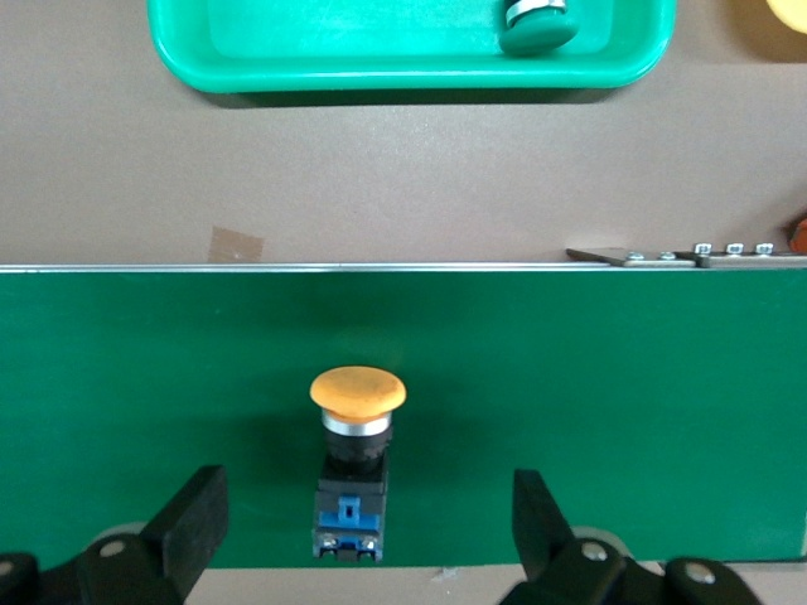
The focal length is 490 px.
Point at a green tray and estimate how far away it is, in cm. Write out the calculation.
Position in the image: (220, 44)
Endpoints: (155, 46), (666, 46)
Apparent size = 666 − 155 = 511 px
Real size ≈ 24.8 cm
Depth = focal length × real size / apparent size = 490 × 24.8 / 511 = 23.8 cm
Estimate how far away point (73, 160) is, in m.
0.267
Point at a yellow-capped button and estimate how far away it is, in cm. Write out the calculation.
Position in the image: (357, 393)
Endpoints: (310, 394), (405, 394)
Apparent size = 405 − 310 = 95 px
Real size ≈ 3.8 cm
Depth = focal length × real size / apparent size = 490 × 3.8 / 95 = 19.6 cm
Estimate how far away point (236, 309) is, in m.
0.215
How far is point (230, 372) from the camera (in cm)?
22.0
